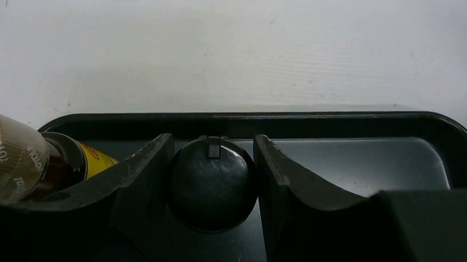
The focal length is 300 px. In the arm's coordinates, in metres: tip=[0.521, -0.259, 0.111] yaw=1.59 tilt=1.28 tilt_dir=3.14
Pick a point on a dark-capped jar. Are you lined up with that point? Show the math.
Dark-capped jar: at (213, 185)
Where the gripper would land if lowered vertically: (212, 141)
Error right in the picture ~ 0.000 m
Error up in the picture ~ -0.024 m
Picture right, in the arm's axes = (cos(yaw), sin(yaw)) = (cos(1.59), sin(1.59)) = (-0.019, 1.000)
Picture up, in the arm's axes = (-sin(yaw), cos(yaw)) = (-1.000, -0.019)
Move = error right * picture right + error up * picture up = 0.000 * (-0.019, 1.000) + (-0.024) * (-1.000, -0.019) = (0.024, 0.000) m
Target = tip + move = (0.521, -0.259) + (0.024, 0.000) = (0.545, -0.259) m
Length of the move = sqrt(0.024**2 + 0.000**2) = 0.024 m
Lined up (within 0.02 m)? 0.024 >= 0.02, so no
